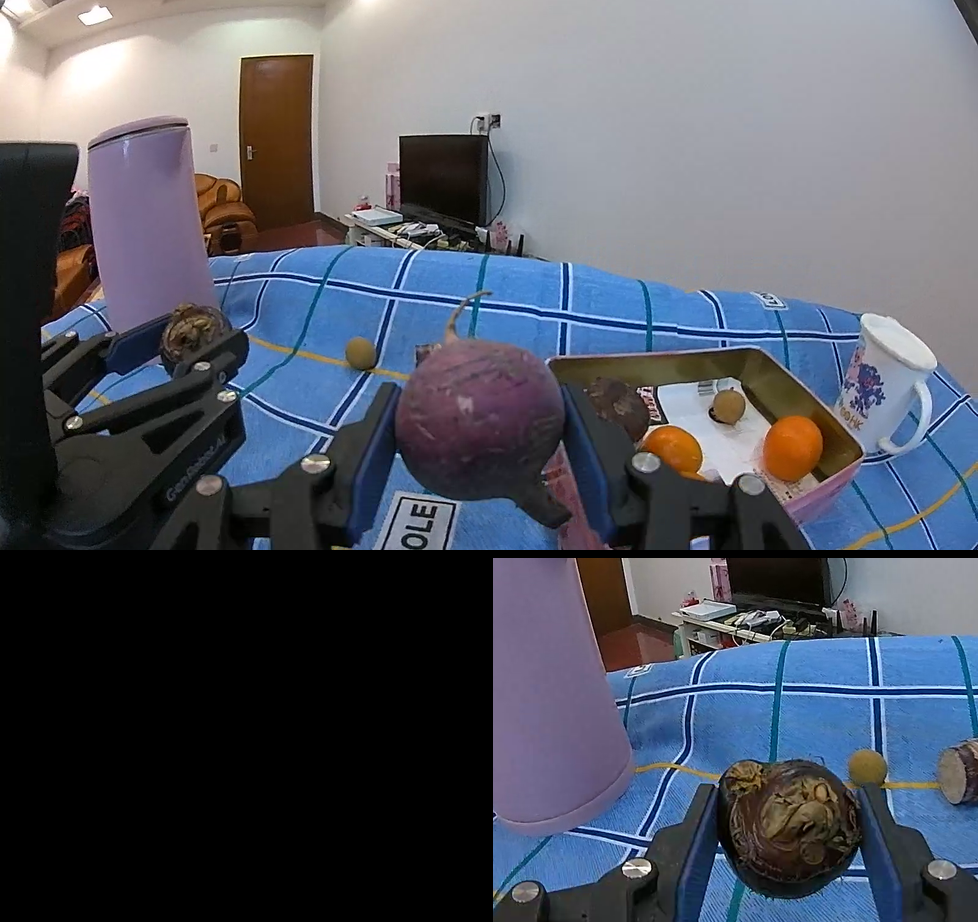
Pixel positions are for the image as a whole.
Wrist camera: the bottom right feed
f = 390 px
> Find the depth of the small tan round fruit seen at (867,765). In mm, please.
250 mm
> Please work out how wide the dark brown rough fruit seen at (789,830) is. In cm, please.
3.8 cm
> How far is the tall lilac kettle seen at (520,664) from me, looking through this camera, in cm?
19.5 cm
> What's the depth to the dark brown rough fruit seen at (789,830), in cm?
9.5 cm
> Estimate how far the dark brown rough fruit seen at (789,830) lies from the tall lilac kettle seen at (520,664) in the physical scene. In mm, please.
198 mm
